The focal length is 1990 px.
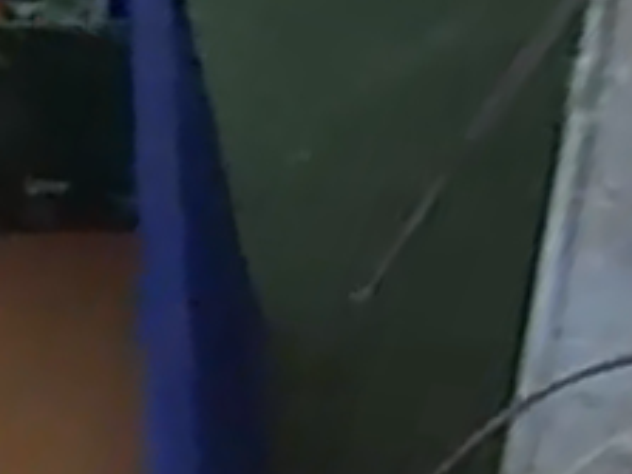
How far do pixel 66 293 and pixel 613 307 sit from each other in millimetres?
755

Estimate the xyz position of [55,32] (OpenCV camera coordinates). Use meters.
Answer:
(-0.119, -0.093, 0.913)

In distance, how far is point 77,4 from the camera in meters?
0.908

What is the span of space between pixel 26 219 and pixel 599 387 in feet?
2.435

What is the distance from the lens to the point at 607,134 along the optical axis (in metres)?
0.328

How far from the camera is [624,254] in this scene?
1.023 feet

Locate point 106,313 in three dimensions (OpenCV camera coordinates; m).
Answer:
(-0.109, 0.040, 1.044)

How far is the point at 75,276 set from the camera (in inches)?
40.46

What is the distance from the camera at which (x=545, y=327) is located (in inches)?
12.09

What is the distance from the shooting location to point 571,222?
0.317m

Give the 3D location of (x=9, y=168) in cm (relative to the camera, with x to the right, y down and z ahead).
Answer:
(-15.1, -3.4, 98.7)

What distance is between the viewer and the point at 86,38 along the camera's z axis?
907mm

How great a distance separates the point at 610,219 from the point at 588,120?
0.023 metres

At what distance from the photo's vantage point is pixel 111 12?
89.5 cm

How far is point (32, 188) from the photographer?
991 mm
